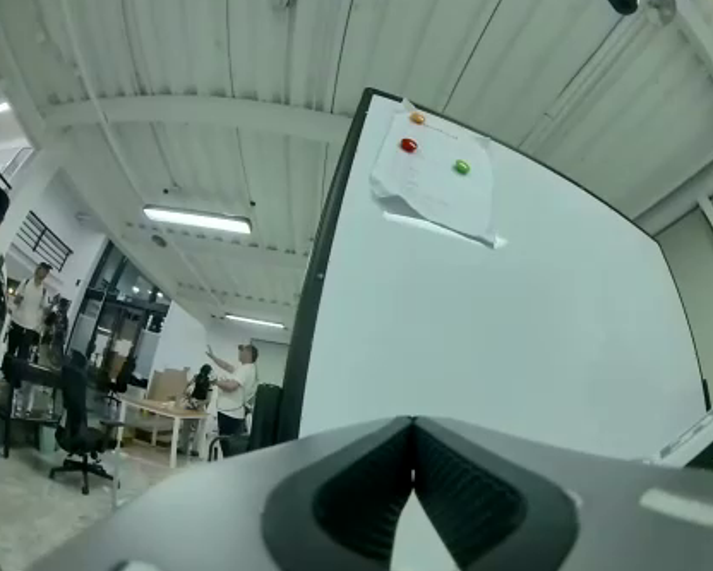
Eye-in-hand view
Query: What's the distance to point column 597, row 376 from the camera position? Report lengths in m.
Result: 0.274
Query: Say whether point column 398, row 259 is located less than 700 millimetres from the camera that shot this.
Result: Yes
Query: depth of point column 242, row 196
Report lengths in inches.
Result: 95.1
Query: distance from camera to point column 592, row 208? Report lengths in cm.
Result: 47.8
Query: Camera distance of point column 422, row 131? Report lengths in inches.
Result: 16.9
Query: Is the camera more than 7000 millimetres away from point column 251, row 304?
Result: No
